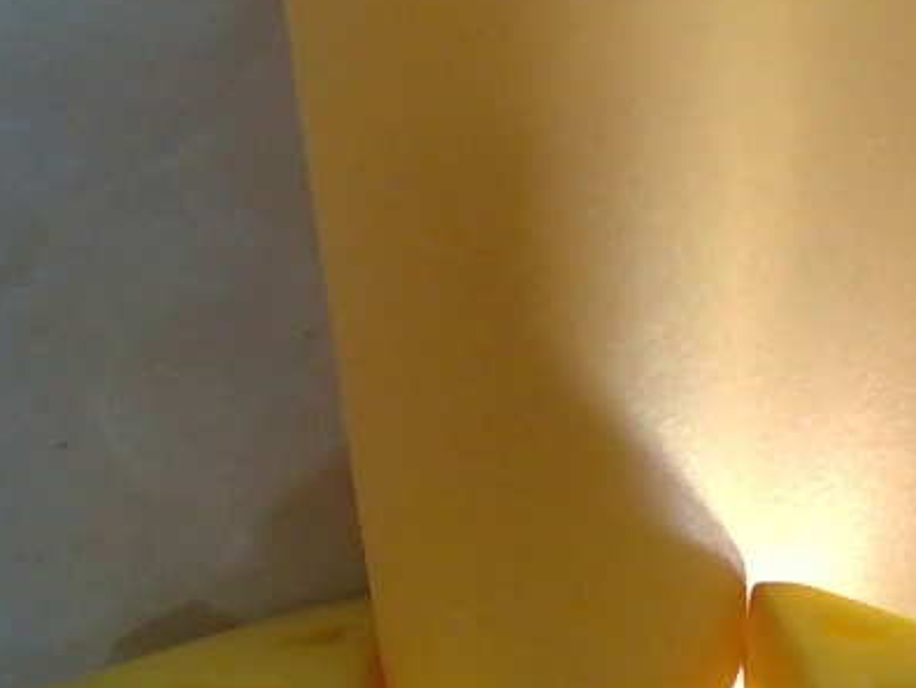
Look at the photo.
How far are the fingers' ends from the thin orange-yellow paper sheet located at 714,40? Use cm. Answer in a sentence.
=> The separation between the fingertips and the thin orange-yellow paper sheet located at 714,40 measures 5.9 cm.
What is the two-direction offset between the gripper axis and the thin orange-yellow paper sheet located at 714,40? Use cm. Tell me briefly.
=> Shift 1.1 cm right and 5.7 cm up.
